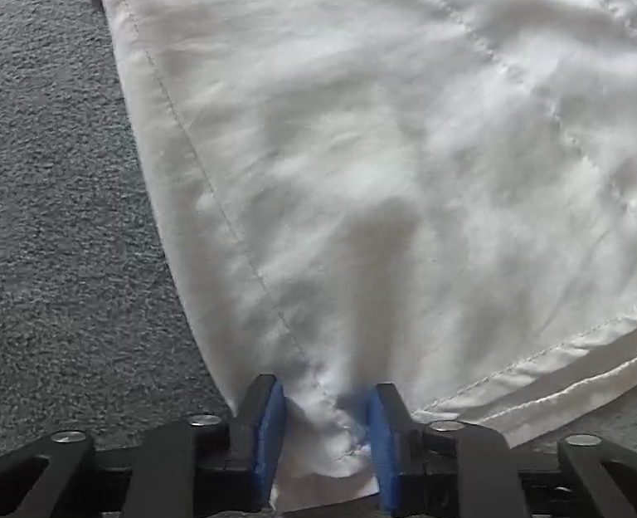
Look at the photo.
(1) Tell which is farther away: the white long-sleeved button-up shirt seen at (408, 54) or the surface at (4, 326).
Solution: white long-sleeved button-up shirt seen at (408, 54)
(2) Find the depth of the surface at (66, 174). [cm] A rough figure will do. Digits only.
Solution: 17
(3) Can you tell how much farther the camera is from the surface at (265, 401) than from the surface at (433, 459)? [cm] A rough figure will do. Digits only.
Solution: 2
(4) What's the depth of the surface at (63, 407) in this frame? [cm] A rough figure will do. Digits only.
Solution: 14
(5) What is the distance between the camera and the surface at (65, 402)? [cm] A rough figure will do. Digits only.
Solution: 14
(6) Say the depth of the surface at (101, 264). [cm] A rough figure will do. Digits only.
Solution: 16
